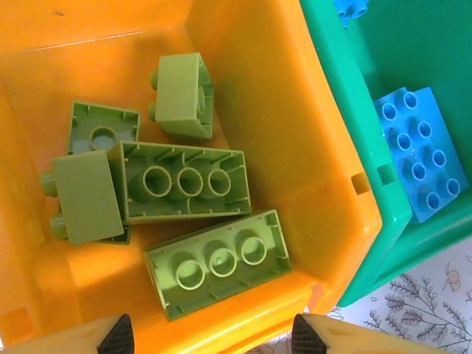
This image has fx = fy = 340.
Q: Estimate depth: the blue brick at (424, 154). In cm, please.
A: Depth: 17 cm.
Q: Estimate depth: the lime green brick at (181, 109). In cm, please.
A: Depth: 15 cm.
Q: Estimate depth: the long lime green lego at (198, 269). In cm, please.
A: Depth: 15 cm.
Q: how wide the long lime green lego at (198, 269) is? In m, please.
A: 0.03 m wide.
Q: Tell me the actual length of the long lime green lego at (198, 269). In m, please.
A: My estimate is 0.06 m.
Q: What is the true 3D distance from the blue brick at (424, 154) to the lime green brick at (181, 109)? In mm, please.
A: Around 126 mm.
